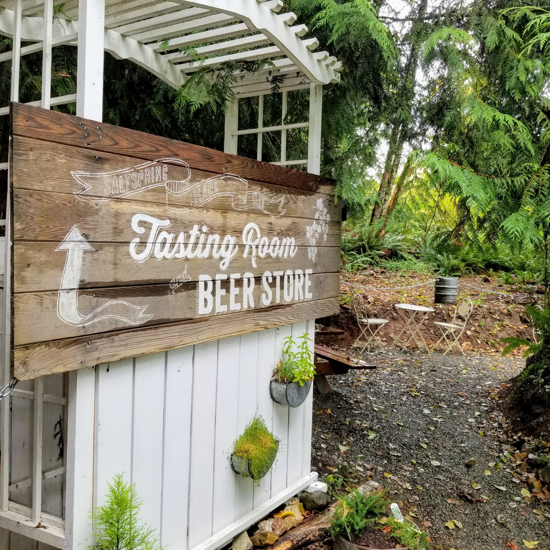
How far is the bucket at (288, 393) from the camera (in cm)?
280.0
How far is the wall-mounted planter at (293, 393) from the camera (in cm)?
280.0
